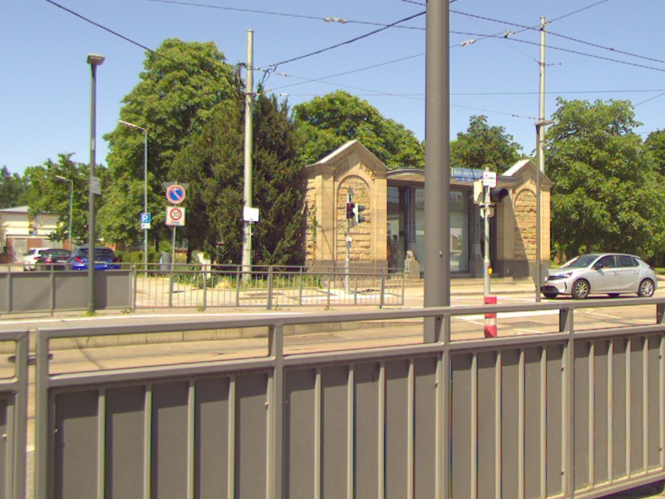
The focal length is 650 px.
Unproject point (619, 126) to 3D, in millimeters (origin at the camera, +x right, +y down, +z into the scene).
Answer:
(15312, -6331, 33731)

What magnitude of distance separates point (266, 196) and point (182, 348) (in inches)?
578

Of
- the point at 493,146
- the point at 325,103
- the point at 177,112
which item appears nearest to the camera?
the point at 177,112

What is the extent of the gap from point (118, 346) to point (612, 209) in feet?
90.7

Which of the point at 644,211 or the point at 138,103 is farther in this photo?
the point at 138,103

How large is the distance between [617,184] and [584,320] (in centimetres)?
2041

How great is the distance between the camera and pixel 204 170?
24.8 meters

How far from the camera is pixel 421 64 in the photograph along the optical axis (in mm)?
2694

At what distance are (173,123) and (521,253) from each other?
21.5 metres

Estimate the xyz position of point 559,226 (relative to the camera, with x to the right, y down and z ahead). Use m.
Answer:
(11.32, -1.08, 31.76)

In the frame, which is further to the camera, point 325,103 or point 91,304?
point 325,103

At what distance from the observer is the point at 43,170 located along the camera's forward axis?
199 feet

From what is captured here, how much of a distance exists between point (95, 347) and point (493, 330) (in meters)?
6.71

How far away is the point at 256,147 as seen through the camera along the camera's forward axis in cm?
2349

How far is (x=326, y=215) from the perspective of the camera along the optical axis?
24.2m

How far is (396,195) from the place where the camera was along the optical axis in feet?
103

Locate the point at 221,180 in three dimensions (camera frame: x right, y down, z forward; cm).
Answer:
(-425, -258, 2510)

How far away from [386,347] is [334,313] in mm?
3104

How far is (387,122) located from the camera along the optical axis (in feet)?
153

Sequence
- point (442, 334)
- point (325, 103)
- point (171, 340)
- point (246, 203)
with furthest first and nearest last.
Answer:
point (325, 103) > point (246, 203) > point (442, 334) > point (171, 340)

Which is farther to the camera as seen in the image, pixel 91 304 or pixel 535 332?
pixel 91 304

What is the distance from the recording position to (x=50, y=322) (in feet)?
32.5

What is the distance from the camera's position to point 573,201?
31.7 meters
